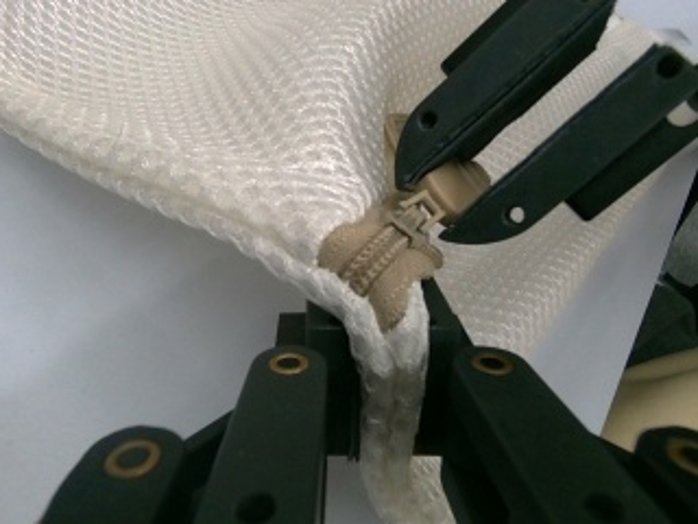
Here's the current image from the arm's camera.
Query: Need depth of the tan zipper at (374, 256) from the camera. Roughly is fine. Tell me briefly.
Result: I'd say 7 cm.
Query: What depth would a depth sensor at the camera report for the spot at (524, 36)? Roughly is fine. Tell me briefly.
Result: The camera is 7 cm from the spot at (524, 36).
Query: How far off is the spot at (7, 302) from whoever took this picture? Roughly is fine. Tell me briefly.
Result: Depth: 9 cm.
